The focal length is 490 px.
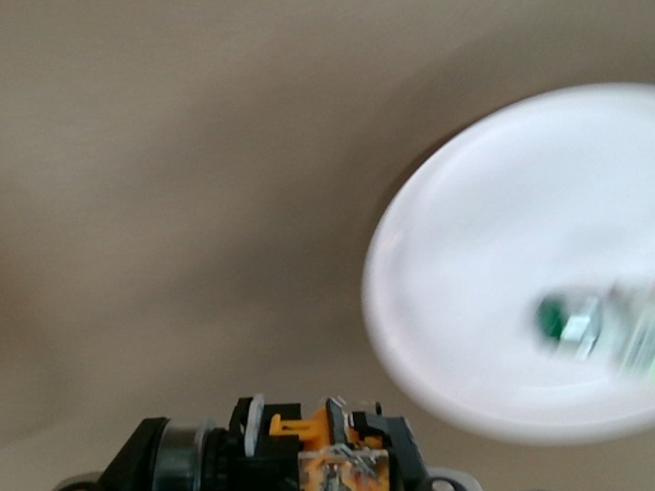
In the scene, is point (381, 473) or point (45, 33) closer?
point (381, 473)

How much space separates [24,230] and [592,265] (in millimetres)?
312

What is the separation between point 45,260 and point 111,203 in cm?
6.6

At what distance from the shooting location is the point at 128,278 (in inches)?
11.36

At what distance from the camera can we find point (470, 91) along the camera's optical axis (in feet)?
0.724

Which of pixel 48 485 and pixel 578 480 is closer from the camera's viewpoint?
pixel 578 480

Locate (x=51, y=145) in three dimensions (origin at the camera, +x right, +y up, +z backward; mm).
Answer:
(-148, 54, -257)

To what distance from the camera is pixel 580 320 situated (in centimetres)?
23.8

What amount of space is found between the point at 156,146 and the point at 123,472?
174 millimetres

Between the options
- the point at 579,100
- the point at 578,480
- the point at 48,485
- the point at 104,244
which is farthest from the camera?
the point at 48,485

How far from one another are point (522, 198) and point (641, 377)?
116 mm

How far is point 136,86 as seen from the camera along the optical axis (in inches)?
9.37

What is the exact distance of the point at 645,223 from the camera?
9.09 inches

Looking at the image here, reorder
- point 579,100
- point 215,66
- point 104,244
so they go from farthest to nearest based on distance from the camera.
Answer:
point 104,244 → point 215,66 → point 579,100

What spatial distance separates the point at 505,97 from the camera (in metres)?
0.220

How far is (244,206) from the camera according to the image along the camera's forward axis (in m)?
0.259

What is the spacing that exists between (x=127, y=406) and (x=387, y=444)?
0.260 meters

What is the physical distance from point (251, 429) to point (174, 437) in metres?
0.022

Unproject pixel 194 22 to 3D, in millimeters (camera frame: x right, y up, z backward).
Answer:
(-60, 102, -222)

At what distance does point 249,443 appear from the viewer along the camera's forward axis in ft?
0.428

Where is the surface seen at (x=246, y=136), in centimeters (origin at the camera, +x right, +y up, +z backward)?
(-4.0, 5.4, -24.2)

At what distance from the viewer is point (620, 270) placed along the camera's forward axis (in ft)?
0.795

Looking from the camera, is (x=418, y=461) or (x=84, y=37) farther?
(x=84, y=37)
